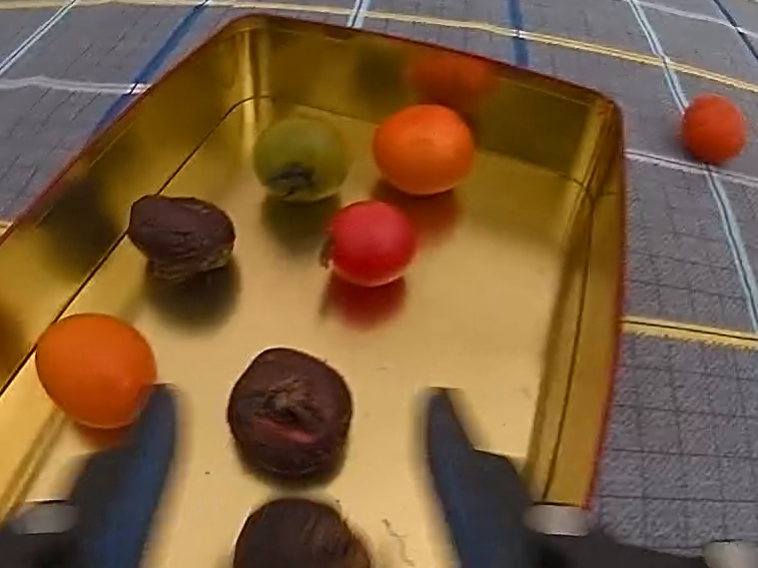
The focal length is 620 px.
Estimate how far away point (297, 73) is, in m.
0.280
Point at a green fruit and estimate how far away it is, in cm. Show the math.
Pixel: (301, 160)
Edges: (252, 159), (348, 159)
Size in pixels = 348 - 252 = 96 px
Physical size ~ 3.7 cm
Depth = focal length * physical size / size in pixels = 620 * 3.7 / 96 = 23.9 cm
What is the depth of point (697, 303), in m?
0.210
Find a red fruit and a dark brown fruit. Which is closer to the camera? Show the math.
Red fruit: at (368, 245), depth ~ 20.3 cm
Dark brown fruit: at (290, 409), depth ~ 16.2 cm
Depths: 16.2 < 20.3
Answer: dark brown fruit
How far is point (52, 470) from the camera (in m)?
0.172
